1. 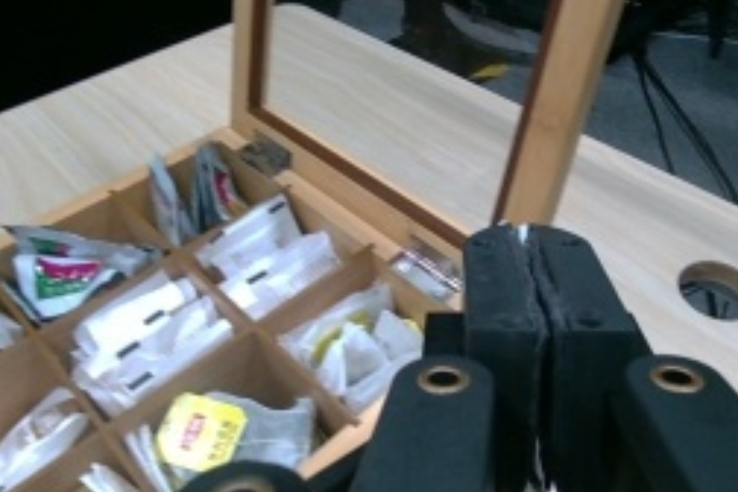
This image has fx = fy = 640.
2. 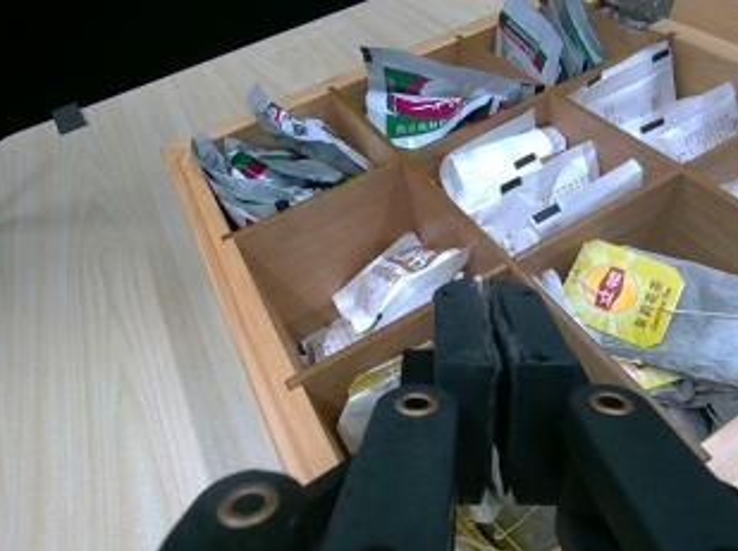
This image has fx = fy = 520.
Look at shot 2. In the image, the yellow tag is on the right.
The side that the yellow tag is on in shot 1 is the left.
